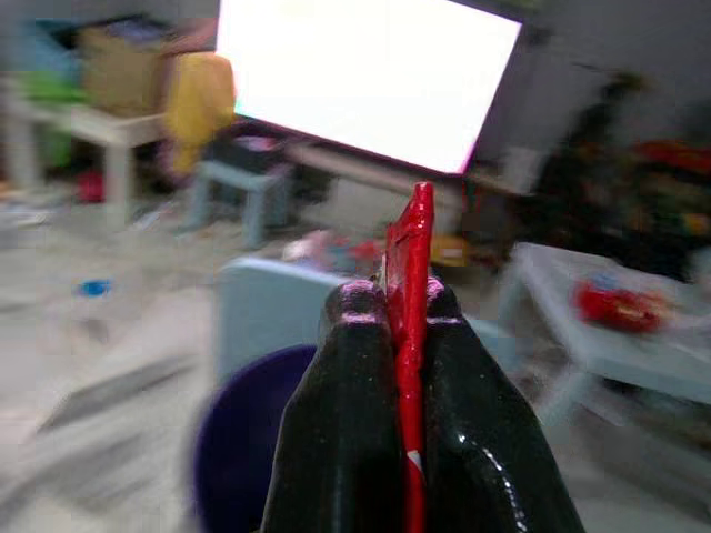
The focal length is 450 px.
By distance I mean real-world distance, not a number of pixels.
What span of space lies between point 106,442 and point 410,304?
3.627 feet

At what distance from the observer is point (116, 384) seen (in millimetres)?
1079

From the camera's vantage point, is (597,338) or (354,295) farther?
(597,338)

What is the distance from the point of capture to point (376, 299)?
0.081 metres

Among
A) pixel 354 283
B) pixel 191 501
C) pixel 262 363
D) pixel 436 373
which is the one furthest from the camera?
pixel 262 363

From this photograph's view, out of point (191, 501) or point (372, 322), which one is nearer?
point (372, 322)

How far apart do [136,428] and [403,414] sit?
1.115 metres

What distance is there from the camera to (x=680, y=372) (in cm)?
91.3

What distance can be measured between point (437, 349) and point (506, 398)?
0.040 feet

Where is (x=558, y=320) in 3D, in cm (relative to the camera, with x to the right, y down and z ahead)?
(44.6, 11.7, 101.1)

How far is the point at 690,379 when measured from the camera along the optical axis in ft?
2.961

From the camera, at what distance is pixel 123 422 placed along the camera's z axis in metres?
1.005

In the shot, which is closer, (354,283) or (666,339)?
(354,283)

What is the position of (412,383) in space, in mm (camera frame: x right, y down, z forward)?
(8, 17, 66)

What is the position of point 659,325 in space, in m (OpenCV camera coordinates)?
(0.650, 0.125, 0.976)

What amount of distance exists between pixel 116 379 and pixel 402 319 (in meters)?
1.213

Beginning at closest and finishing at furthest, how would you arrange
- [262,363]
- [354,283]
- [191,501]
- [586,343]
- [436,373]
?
1. [436,373]
2. [354,283]
3. [191,501]
4. [262,363]
5. [586,343]

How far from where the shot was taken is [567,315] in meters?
0.999

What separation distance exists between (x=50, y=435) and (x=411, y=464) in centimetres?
114.7

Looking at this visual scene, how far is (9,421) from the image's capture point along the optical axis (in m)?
0.947

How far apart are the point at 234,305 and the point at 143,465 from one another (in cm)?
61.1

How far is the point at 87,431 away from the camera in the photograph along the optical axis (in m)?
0.968

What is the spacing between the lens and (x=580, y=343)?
92.4 cm
